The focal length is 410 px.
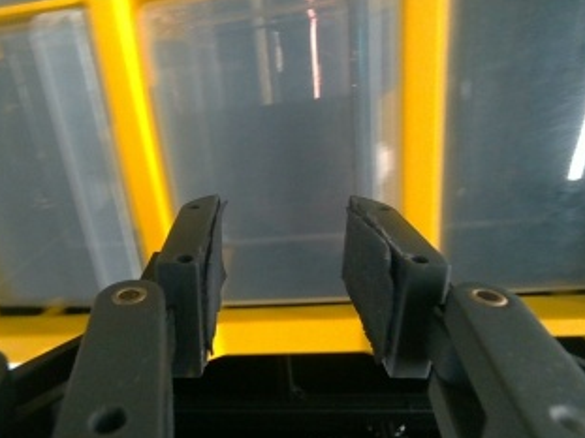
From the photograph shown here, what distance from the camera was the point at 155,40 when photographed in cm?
13.0

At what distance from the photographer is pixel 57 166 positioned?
0.146 meters

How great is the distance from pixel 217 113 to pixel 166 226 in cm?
4.6

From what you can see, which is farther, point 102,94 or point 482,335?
point 102,94

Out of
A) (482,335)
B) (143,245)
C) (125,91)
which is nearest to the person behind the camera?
(482,335)

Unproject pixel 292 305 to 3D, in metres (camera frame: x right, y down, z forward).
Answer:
(0.000, 0.035, 0.164)

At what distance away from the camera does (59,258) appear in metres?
0.160

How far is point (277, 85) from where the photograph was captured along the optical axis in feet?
0.441

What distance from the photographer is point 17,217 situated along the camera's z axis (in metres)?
0.155

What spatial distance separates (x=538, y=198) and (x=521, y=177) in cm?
1.0

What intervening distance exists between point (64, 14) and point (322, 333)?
0.470 feet

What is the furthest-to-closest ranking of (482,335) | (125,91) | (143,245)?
(143,245)
(125,91)
(482,335)

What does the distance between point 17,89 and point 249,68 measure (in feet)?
0.275

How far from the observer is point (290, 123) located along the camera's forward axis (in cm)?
13.8

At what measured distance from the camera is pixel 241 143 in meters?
0.142

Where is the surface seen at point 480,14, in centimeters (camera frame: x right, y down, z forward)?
(5.5, -6.1, 12.7)

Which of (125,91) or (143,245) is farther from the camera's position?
(143,245)

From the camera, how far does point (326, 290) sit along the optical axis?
0.160 m

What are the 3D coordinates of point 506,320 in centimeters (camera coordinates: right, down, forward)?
(3.3, 1.6, 6.7)

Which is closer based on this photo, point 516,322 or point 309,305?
point 516,322

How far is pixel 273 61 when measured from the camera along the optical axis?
0.432ft

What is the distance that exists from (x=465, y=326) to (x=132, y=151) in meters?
0.116
